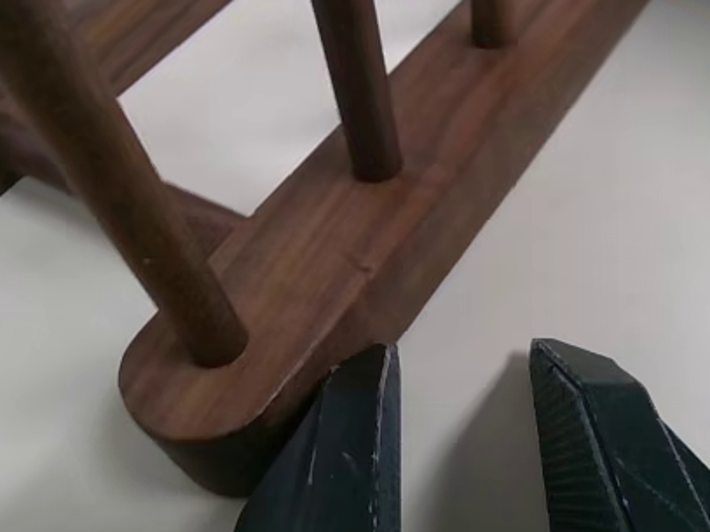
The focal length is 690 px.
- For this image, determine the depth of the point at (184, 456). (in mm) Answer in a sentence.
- In this image, the depth of the point at (184, 456) is roughly 90 mm.
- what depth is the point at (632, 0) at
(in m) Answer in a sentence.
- The distance from the camera to the point at (632, 0) is 0.155 m.
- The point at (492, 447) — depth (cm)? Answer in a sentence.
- The point at (492, 447) appears at a camera distance of 10.0 cm.
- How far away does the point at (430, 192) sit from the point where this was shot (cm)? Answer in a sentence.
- In this image, the depth of the point at (430, 192) is roughly 10.8 cm.
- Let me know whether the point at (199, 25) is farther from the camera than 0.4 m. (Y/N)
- N.
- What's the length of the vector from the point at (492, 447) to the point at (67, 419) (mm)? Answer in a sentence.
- distance from the point at (492, 447) to the point at (67, 419) is roughly 70 mm
